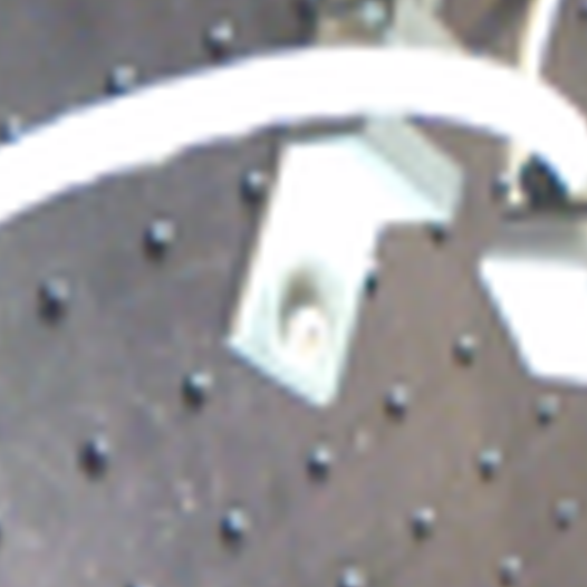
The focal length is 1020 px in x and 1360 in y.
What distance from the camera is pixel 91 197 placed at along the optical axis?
191mm

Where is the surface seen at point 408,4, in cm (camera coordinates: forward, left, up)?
(20.3, -2.3, 4.4)

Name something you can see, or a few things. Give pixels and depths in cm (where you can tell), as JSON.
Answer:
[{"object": "fixture", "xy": [312, 274], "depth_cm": 21.8}, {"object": "cable", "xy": [235, 101]}]

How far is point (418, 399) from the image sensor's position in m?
0.239

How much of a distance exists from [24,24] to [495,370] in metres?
0.134

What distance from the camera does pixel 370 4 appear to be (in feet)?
0.682

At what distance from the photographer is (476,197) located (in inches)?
9.86

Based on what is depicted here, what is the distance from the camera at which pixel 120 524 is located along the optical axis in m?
0.195

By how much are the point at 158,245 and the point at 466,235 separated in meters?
0.083

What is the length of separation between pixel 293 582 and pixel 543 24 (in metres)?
0.125

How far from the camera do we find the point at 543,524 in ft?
0.872

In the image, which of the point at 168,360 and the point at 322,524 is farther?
the point at 322,524

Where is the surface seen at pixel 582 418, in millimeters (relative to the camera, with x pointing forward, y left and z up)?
(274, -80, -26)

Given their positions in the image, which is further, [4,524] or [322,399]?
[322,399]

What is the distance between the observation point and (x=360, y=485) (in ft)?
0.753

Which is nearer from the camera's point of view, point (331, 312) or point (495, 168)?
point (331, 312)

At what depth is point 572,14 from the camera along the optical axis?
273 mm
